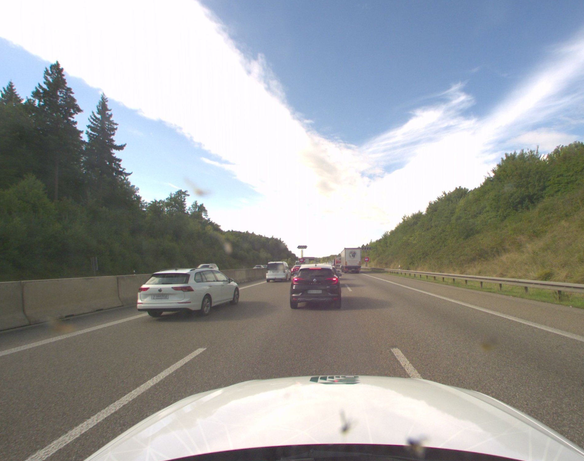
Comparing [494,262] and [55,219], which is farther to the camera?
[55,219]

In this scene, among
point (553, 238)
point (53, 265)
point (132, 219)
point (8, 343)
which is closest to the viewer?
point (8, 343)

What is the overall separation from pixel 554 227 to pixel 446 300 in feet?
55.4

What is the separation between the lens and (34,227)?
3383cm

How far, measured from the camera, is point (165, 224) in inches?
3006

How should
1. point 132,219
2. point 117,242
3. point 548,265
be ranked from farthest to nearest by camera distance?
1. point 132,219
2. point 117,242
3. point 548,265

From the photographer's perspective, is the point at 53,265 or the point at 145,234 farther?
the point at 145,234

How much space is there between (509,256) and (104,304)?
2517cm

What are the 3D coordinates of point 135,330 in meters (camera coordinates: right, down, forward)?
(-3.75, 2.46, 7.63)

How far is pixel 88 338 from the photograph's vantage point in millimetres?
6759

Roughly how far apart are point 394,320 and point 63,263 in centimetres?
4049

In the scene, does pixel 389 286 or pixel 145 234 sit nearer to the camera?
pixel 389 286

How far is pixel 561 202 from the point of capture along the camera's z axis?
2346cm

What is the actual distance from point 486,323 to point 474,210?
39.9 m

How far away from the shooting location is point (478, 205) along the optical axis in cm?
4278

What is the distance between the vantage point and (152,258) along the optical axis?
54172 mm

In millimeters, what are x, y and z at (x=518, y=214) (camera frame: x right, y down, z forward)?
(21928, -1538, 26530)

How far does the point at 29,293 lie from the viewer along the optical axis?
9.02m

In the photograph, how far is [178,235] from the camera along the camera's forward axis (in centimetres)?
8072

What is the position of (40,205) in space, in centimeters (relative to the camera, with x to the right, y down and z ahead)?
(-2979, -264, 4094)

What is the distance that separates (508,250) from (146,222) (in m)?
68.1

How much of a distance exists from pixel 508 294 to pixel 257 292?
12.7 m

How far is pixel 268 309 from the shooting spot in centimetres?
1014
